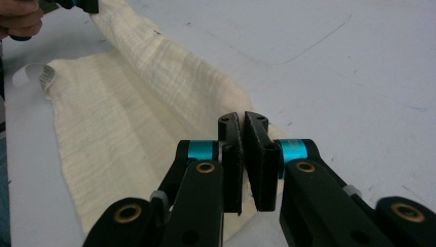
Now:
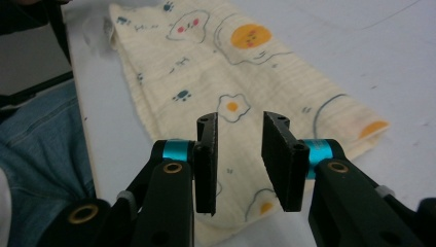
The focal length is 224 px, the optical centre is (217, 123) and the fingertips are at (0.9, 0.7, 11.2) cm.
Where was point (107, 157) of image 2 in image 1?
[26, 227]
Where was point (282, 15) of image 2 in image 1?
[213, 53]
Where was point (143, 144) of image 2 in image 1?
[66, 208]
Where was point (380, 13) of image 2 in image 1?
[299, 47]
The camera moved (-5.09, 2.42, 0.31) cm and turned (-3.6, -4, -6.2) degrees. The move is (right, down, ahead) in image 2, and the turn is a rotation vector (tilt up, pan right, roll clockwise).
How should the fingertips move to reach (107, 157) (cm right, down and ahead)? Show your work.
Same point in image 1: (26, 227)
Lens distortion: small
With the camera's turn undone = (26, 227) rotated by (3.6, 4, 6.2) degrees = (47, 187)
Shift in x = 47 - 107 = -60 px
Pixels from centre = 47 - 217 = -170 px
Depth = (focal length * move right - pixels from centre * move ahead) / shift = (224 * (-5.09) - (-170) * 0.31) / (-60) = (-1140.16 - (-52.7)) / (-60) = -1087.46 / (-60) = 18.1 cm
Right of the camera = (x - centre x) * depth / focal length = (107 - 217) * 18.1 / 224 = -8.9 cm
Down from the camera = (y - centre y) * depth / focal length = (157 - 123) * 18.1 / 224 = 2.7 cm
Offset = (right, down, depth) - fingertips = (-8.9, 2.7, 18.1) - (0.9, 0.7, 11.2) = (-9.8, 2.0, 6.9) cm
Between the fingers? no
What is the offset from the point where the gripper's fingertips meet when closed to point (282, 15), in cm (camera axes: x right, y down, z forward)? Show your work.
Same point in image 1: (213, 53)
Lens distortion: small
With the camera's turn undone = (213, 53) rotated by (3.6, 4, 6.2) degrees = (237, 38)
Shift in x = 237 - 282 = -45 px
Pixels from centre = 237 - 217 = 20 px
Depth = (focal length * move right - pixels from centre * move ahead) / shift = (224 * (-5.09) - 20 * 0.31) / (-45) = (-1140.16 - 6.2) / (-45) = -1146.36 / (-45) = 25.5 cm
Right of the camera = (x - centre x) * depth / focal length = (282 - 217) * 25.5 / 224 = 7.4 cm
Down from the camera = (y - centre y) * depth / focal length = (15 - 123) * 25.5 / 224 = -12.3 cm
Offset = (right, down, depth) - fingertips = (7.4, -12.3, 25.5) - (0.9, 0.7, 11.2) = (6.5, -13.0, 14.3) cm
Between the fingers? no
